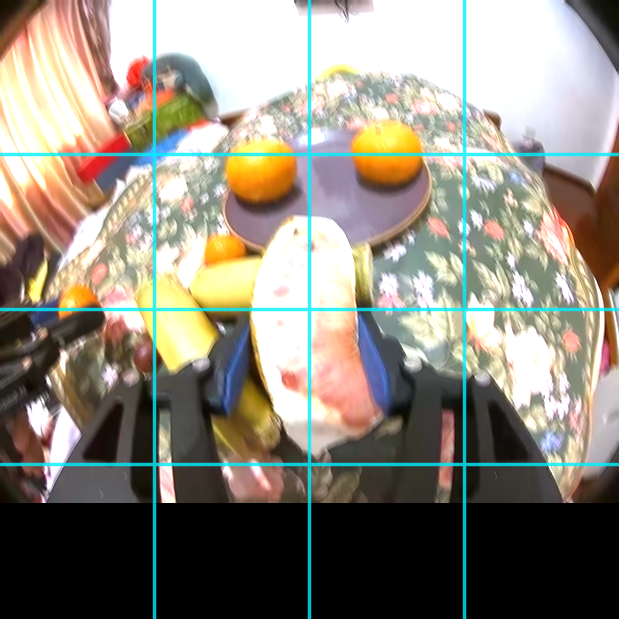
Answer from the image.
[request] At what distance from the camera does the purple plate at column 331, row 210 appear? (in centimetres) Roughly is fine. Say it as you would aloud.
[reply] twenty centimetres
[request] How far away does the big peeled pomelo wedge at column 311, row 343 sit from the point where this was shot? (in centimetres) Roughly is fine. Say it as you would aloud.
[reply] ten centimetres
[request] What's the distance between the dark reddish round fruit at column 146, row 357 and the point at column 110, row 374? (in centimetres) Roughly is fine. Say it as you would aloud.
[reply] five centimetres
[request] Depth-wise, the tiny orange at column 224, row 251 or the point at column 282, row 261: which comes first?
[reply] the point at column 282, row 261
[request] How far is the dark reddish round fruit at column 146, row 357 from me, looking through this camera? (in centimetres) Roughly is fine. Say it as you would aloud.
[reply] twelve centimetres
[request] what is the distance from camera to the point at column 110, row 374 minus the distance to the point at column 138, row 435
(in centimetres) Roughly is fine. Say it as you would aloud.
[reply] eight centimetres
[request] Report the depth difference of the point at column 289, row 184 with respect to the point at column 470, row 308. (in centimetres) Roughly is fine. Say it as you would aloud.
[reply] nine centimetres
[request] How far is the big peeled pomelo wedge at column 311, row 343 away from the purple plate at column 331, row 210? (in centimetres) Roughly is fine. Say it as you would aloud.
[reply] thirteen centimetres
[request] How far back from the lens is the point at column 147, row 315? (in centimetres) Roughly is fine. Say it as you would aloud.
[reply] eleven centimetres
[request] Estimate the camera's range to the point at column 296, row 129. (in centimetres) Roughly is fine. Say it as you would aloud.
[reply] forty-two centimetres
